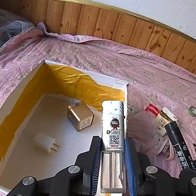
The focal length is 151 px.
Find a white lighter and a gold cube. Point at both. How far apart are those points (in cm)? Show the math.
White lighter: pixel (113, 127), depth ≈ 12.3 cm
Gold cube: pixel (81, 117), depth ≈ 34.3 cm
Gap in the image plane ≈ 7.5 cm
Depth gap = 34.3 − 12.3 = 22.0 cm
Straight-line distance = √(gap in the image plane² + depth gap²) = √(7.5² + 22.0²) = 23.2 cm
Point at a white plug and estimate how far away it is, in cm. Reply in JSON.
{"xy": [45, 143], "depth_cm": 29.4}
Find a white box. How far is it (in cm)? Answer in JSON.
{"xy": [9, 124], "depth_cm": 24.9}
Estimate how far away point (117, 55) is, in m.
0.71
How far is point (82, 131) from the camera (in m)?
0.37
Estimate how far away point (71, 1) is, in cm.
58.9
